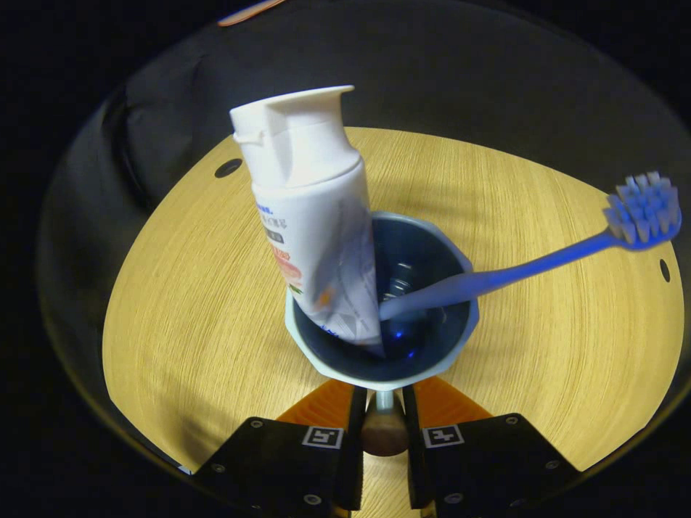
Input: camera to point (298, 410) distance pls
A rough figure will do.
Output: Roughly 9 centimetres.
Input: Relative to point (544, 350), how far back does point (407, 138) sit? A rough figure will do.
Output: Depth difference is 18 centimetres.
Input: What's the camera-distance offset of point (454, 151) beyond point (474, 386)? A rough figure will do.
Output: Roughly 15 centimetres farther from the camera.
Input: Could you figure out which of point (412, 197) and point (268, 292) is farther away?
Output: Point (412, 197) is the farther one.
